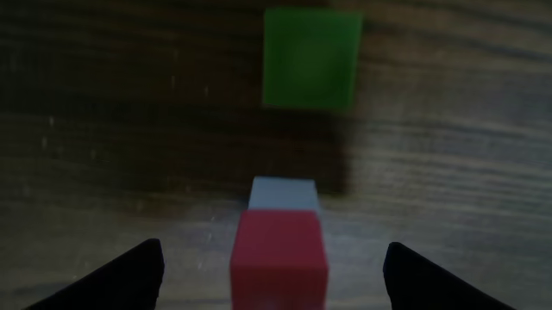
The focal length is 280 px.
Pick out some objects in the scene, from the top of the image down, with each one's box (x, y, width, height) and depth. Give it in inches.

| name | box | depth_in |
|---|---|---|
| green block | [264, 8, 98, 102] | 3.1 |
| light blue block | [248, 177, 72, 36] | 4.3 |
| red block | [230, 210, 98, 100] | 2.8 |

